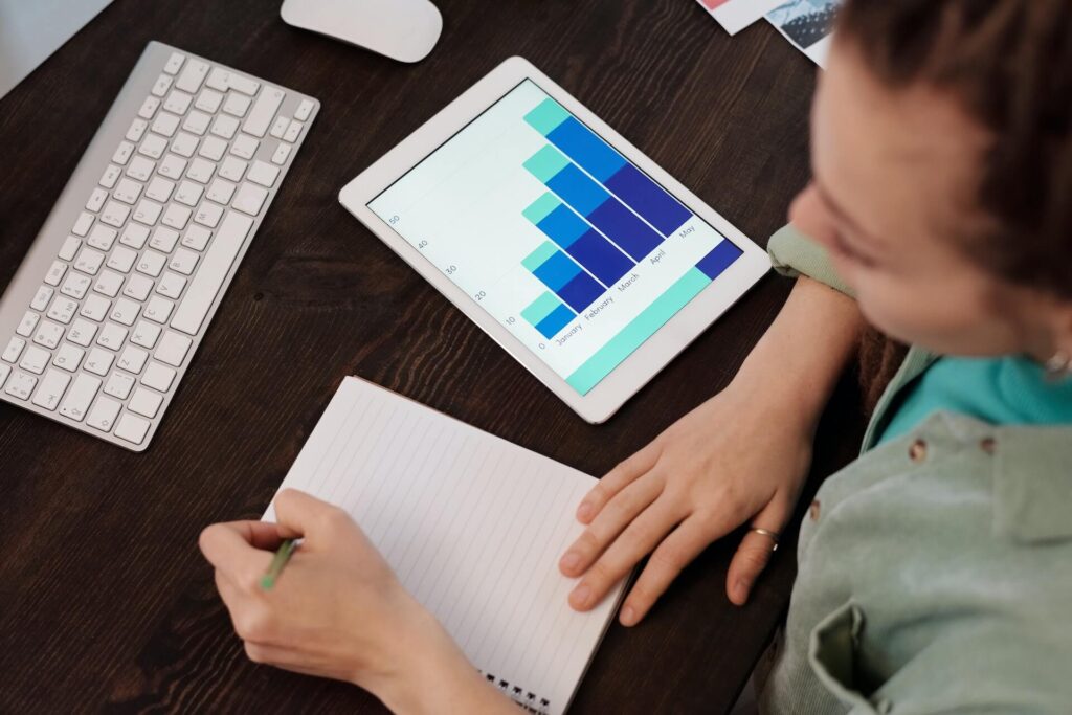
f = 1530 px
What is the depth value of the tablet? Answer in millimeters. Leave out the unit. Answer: 1067
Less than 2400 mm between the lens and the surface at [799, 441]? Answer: Yes
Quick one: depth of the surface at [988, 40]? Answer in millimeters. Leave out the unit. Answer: 698
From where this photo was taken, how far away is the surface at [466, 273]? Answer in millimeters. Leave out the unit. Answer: 1060
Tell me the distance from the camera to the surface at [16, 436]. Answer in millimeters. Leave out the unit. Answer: 1023
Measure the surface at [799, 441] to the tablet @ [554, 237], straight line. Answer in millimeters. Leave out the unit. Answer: 220
